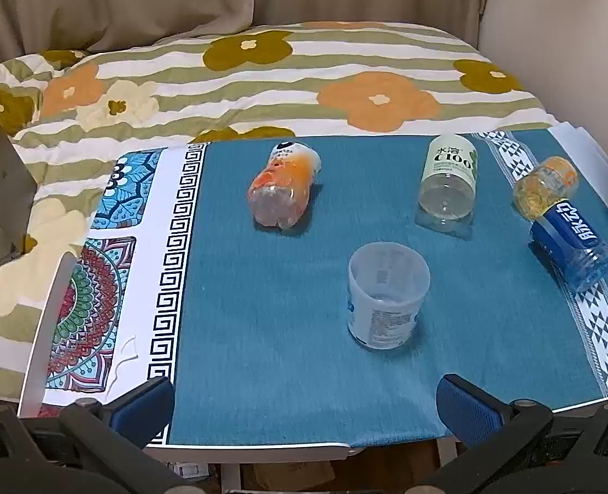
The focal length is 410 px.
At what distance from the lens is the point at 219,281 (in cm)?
39.4

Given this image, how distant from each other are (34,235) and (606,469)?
34.38 inches

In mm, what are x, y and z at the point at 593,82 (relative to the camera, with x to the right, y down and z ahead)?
(785, -476, 844)

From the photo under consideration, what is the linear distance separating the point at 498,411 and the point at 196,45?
134.3 centimetres

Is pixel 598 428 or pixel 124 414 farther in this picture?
pixel 124 414

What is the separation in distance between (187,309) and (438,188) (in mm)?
283

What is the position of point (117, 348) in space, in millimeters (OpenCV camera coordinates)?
(-175, 92, 344)

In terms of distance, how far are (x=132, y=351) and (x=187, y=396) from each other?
73 millimetres

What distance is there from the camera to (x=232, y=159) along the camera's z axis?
20.40 inches

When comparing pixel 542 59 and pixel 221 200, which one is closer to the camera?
pixel 221 200

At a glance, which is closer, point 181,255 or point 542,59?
point 181,255

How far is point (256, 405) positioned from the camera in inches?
12.30

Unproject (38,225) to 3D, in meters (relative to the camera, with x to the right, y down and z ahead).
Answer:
(-0.545, -0.057, 0.710)

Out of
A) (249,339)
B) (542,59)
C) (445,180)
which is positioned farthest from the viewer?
(542,59)

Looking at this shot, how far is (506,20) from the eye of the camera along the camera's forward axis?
1.16 metres

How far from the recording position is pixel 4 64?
3.579 feet

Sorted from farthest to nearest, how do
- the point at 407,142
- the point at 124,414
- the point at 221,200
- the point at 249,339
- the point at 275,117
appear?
the point at 275,117 > the point at 407,142 > the point at 221,200 > the point at 249,339 > the point at 124,414

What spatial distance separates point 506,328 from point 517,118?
0.71m

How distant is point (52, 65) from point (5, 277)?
1.03 meters

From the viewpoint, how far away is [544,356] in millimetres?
333

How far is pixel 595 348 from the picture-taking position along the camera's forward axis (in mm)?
334

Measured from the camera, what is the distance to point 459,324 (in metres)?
0.36

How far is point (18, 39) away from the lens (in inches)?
45.95
